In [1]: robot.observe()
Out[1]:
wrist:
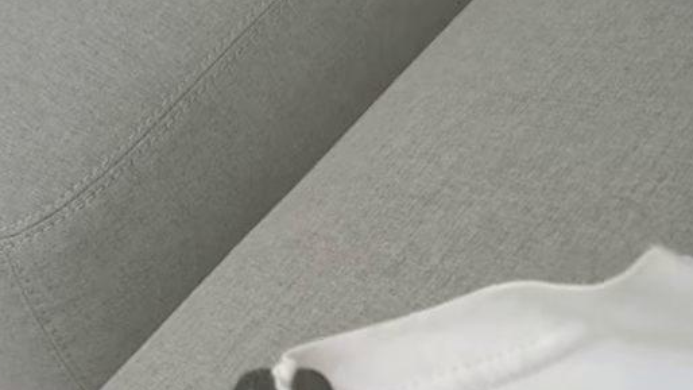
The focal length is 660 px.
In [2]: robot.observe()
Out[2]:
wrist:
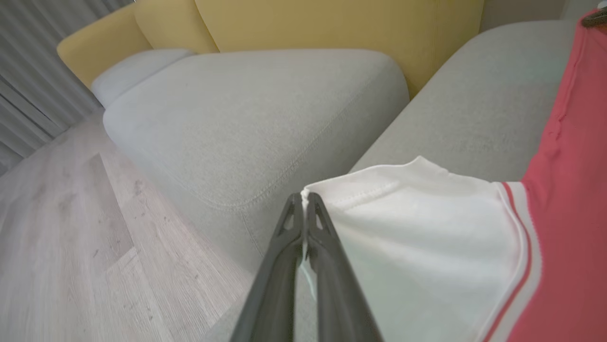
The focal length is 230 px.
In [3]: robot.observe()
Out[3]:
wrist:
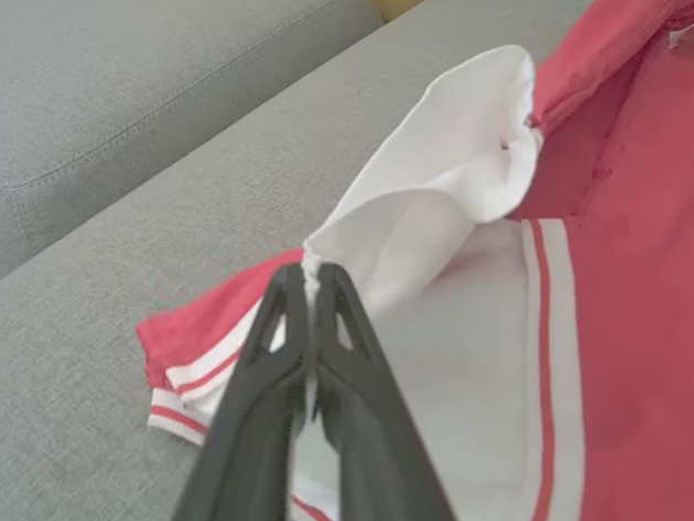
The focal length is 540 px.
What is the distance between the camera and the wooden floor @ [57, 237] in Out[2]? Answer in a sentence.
From where the picture was taken, the wooden floor @ [57, 237] in Out[2] is about 1055 mm away.
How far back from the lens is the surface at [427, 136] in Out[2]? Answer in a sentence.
The estimated depth of the surface at [427, 136] in Out[2] from the camera is 288 mm.
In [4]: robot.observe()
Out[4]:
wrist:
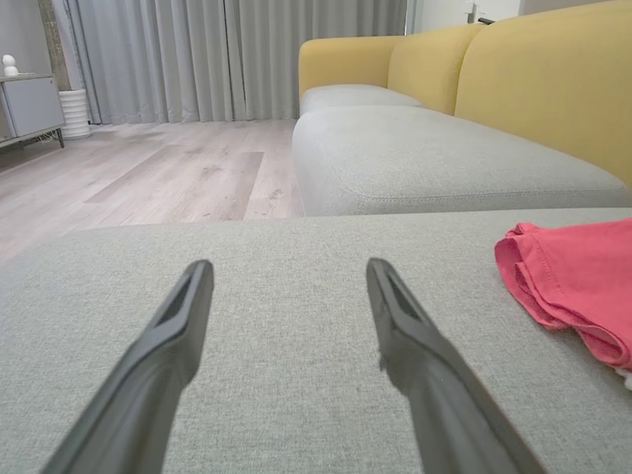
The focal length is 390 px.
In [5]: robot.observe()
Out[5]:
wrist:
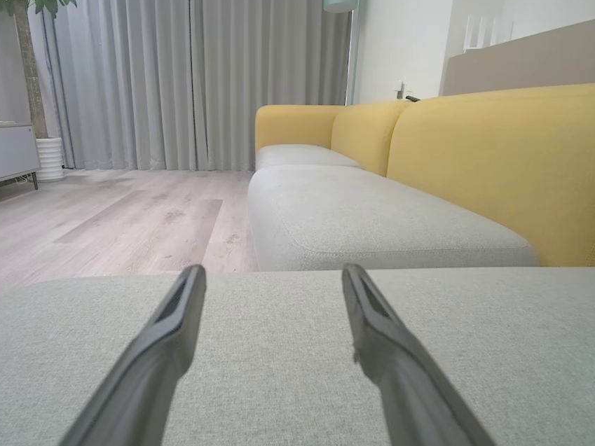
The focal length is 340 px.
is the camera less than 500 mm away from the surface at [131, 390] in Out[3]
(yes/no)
Yes
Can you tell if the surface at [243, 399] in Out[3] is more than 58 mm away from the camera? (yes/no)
Yes
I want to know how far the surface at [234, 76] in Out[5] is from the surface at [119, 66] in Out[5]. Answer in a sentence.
The estimated distance from the surface at [119, 66] in Out[5] to the surface at [234, 76] in Out[5] is 1128 mm.
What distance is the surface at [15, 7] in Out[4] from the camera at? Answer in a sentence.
The camera sees the surface at [15, 7] in Out[4] at a depth of 2499 mm.
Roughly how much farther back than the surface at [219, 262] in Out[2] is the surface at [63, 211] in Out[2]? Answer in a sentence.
The depth gap between the surface at [219, 262] in Out[2] and the farther surface at [63, 211] in Out[2] is 501 mm.
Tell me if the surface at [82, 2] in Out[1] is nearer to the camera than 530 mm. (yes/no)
Yes
